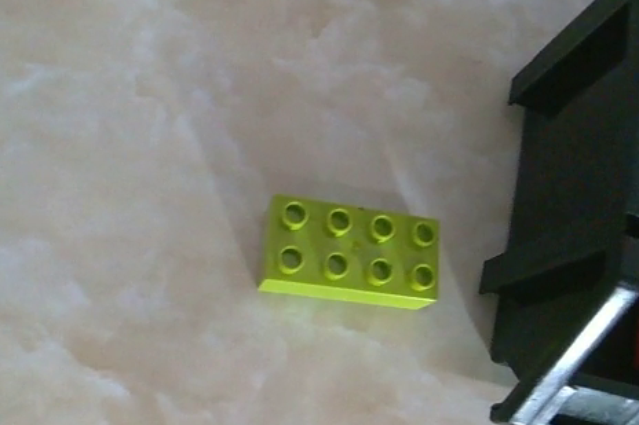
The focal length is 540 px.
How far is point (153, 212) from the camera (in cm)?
20.0
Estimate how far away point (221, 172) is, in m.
0.209
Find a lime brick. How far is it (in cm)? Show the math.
Pixel: (349, 252)
Edges: (264, 242), (438, 263)
Span in pixels = sqrt((438 - 264)^2 + (263 - 242)^2) = 175 px
True span ≈ 6.4 cm
Distance from the camera = focal length * true span / span in pixels = 540 * 6.4 / 175 = 19.7 cm
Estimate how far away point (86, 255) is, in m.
0.190
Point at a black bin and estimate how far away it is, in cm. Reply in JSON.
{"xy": [576, 191], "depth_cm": 18.6}
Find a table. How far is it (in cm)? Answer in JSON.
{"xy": [80, 136], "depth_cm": 20.0}
